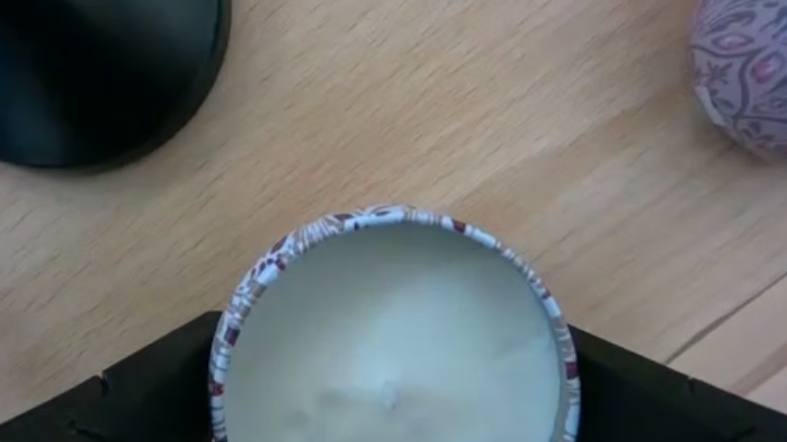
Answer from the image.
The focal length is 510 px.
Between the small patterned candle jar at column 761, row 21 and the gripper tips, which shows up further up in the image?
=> the small patterned candle jar at column 761, row 21
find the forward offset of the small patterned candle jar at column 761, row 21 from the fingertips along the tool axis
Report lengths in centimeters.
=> 0.5 cm
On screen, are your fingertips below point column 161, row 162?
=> yes
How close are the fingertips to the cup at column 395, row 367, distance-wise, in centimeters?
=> 2.4 cm
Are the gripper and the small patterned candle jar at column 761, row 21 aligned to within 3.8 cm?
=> no
